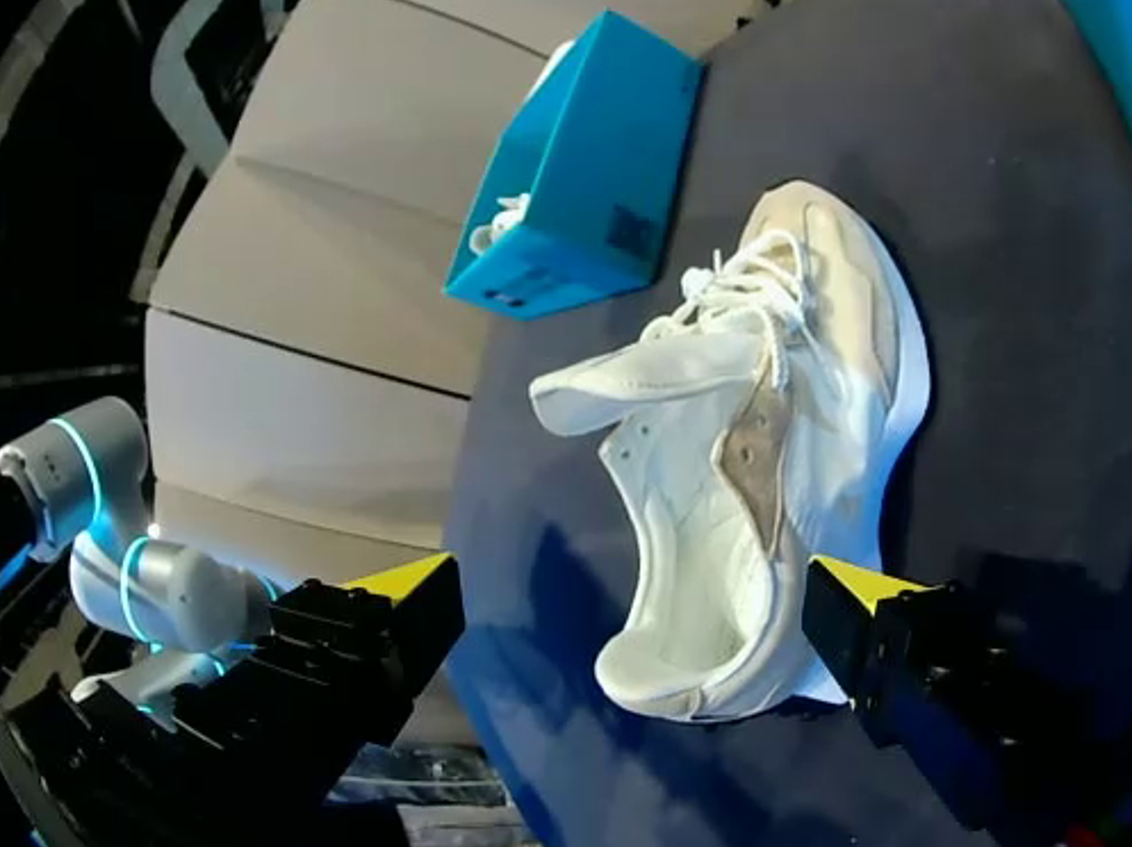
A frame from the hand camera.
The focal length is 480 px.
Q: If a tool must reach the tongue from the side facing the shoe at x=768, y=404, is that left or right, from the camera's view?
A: Right
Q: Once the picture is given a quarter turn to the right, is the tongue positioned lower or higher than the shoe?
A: Higher
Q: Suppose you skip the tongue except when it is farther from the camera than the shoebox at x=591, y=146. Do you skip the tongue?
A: Yes
